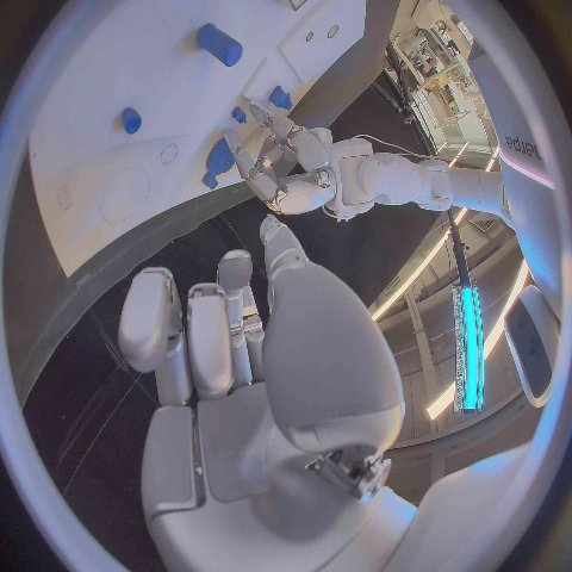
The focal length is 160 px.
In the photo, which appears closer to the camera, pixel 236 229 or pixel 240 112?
pixel 240 112

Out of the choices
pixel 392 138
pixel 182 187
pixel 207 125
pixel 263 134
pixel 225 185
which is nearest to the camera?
pixel 207 125

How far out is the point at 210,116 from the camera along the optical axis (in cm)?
14.3

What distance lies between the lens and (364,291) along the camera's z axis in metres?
1.064

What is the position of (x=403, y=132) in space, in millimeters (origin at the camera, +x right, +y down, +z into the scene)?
(556, -555, 475)

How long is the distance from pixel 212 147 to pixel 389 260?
3.742 ft

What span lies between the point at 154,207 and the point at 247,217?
761 millimetres

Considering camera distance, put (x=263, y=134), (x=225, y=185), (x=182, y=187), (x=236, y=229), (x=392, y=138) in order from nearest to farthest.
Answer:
(x=182, y=187)
(x=263, y=134)
(x=225, y=185)
(x=392, y=138)
(x=236, y=229)

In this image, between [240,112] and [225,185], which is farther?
[225,185]

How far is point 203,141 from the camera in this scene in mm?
169

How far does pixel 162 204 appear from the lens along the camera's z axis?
19.1 centimetres

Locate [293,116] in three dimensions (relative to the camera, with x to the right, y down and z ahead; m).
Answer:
(0.030, -0.321, 0.299)

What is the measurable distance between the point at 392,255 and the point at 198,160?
1166 mm

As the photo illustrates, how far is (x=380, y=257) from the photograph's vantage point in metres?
0.954

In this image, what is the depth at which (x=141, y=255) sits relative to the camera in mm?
227

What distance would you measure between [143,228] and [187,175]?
0.317 feet

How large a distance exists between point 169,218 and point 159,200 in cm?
7.2

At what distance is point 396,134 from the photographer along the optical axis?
1.610 ft

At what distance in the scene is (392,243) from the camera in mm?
910

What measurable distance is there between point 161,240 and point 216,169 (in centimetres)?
15.9

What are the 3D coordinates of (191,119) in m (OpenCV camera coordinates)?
(-0.100, -0.148, 0.126)

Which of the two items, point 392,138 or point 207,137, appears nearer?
point 207,137

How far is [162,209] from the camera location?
0.198m
